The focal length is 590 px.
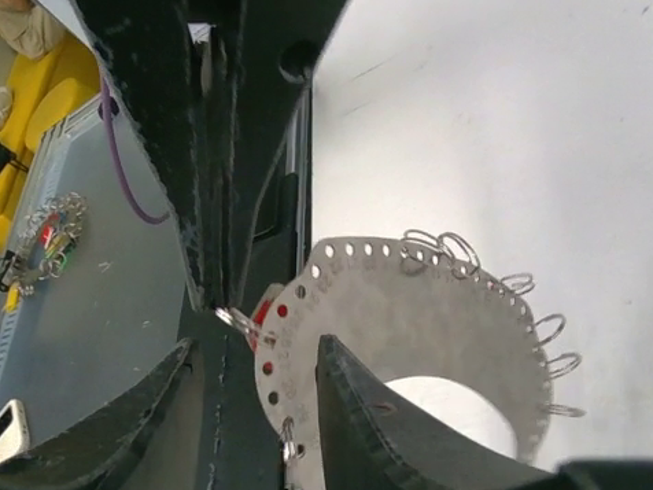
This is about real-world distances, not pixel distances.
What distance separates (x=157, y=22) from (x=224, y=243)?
0.060 metres

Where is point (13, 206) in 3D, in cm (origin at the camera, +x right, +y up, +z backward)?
(-125.6, 15.6, -225.9)

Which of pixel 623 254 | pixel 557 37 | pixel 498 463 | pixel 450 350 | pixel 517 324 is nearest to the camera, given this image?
pixel 498 463

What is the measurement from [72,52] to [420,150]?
8.571 ft

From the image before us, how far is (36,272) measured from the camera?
763mm

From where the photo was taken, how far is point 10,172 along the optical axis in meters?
2.299

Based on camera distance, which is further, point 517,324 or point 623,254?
point 623,254

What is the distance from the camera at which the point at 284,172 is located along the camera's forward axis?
22.42 inches

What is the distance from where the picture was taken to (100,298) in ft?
2.137

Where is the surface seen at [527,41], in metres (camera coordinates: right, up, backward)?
(0.151, 0.154, -0.478)

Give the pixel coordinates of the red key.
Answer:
(264,313)

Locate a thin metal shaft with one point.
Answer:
(286, 446)

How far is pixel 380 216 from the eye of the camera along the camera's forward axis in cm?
47.6

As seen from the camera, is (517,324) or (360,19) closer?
(517,324)

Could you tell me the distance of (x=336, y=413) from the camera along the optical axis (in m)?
0.104

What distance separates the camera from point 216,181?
13.5cm

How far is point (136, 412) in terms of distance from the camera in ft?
0.295

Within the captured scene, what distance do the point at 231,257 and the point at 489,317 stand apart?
0.134 meters

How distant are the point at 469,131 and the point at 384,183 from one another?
0.246 ft
